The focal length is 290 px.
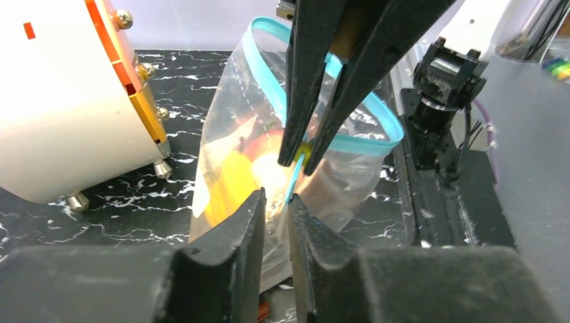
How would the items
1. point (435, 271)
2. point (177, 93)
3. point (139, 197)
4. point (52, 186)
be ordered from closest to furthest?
point (435, 271) < point (52, 186) < point (139, 197) < point (177, 93)

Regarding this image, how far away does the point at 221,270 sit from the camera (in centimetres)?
5.6

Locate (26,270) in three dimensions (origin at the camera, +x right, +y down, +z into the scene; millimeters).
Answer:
(-29, 12, 33)

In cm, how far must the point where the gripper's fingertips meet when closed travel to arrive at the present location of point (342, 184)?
7.2

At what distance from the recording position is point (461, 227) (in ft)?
1.27

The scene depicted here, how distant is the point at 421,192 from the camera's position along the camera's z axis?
42.5 cm

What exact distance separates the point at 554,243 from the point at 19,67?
0.63m

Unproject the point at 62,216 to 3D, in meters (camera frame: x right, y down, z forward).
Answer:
(-0.320, 0.077, 0.423)

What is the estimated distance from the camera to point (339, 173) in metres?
0.20

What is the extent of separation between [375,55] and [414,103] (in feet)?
1.52

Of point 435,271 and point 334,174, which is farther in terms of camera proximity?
point 334,174

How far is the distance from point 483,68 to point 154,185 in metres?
0.51

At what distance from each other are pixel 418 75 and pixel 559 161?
0.868 feet

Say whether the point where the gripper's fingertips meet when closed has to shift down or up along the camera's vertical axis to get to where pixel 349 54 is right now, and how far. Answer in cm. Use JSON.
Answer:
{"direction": "up", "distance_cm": 7.0}

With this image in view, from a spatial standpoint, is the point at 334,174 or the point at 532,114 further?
the point at 532,114

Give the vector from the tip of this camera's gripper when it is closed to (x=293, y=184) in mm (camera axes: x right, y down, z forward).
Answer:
(9, -8, 8)

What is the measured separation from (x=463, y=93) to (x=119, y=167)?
0.49 meters

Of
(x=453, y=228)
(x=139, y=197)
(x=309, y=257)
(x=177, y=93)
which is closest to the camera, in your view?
(x=309, y=257)

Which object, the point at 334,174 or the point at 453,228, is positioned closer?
the point at 334,174

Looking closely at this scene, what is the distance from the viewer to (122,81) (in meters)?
0.30

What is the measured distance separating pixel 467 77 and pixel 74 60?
46.8 cm

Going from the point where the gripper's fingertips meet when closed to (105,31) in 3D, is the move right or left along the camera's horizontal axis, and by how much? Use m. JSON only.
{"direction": "left", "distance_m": 0.174}

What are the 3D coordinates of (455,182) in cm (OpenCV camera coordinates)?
(26.1, 2.7, 42.9)

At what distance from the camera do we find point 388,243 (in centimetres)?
37.6

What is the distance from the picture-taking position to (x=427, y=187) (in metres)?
0.43

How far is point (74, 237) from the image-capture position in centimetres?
40.0

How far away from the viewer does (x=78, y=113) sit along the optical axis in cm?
30.0
